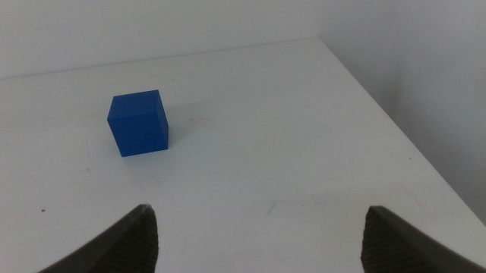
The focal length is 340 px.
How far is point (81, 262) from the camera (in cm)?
7.9
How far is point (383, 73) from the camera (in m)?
0.67
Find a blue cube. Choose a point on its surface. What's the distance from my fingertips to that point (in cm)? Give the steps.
Where the fingertips would meet: at (259, 230), depth ~ 11.9 cm
Blue cube: at (138, 122), depth ~ 36.2 cm
Ahead = object depth - fingertip depth = 36.2 - 11.9 = 24.3 cm
Right of the fingertips ~ -11.2 cm
Down from the fingertips ~ -4.9 cm
Distance = sqrt(ahead**2 + right**2 + down**2) = sqrt(24.3**2 + (-11.2)**2 + (-4.9)**2) = 27.2 cm
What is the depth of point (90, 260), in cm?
7.9
